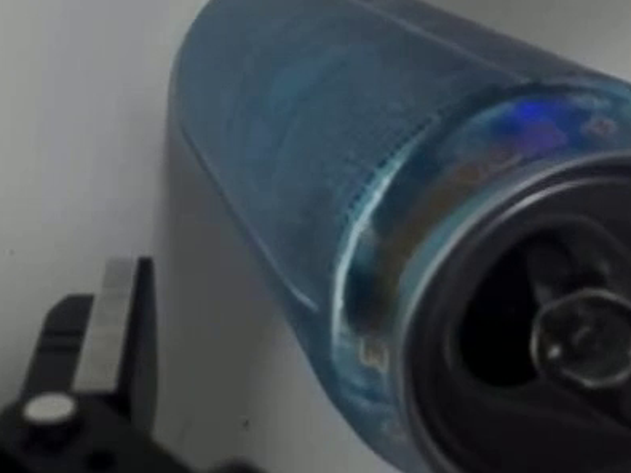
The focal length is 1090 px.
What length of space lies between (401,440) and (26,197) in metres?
0.166

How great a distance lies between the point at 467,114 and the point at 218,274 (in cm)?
17.2

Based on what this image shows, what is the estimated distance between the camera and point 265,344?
322mm

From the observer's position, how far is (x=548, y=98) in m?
0.148

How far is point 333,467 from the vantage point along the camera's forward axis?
344mm

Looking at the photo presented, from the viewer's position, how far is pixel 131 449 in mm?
109

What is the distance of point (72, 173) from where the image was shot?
28.7cm

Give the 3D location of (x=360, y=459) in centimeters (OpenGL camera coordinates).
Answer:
(1.3, -6.8, -34.6)

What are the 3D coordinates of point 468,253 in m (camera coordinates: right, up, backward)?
(0.019, -0.002, -0.140)

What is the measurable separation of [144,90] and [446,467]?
0.539 feet

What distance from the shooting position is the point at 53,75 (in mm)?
276

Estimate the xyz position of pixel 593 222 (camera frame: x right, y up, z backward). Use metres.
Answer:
(0.036, 0.002, -0.146)

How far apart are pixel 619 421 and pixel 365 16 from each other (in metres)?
0.087

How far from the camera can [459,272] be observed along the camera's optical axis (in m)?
0.140

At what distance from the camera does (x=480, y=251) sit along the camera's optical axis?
0.141 meters

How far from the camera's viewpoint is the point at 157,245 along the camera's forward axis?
301 millimetres
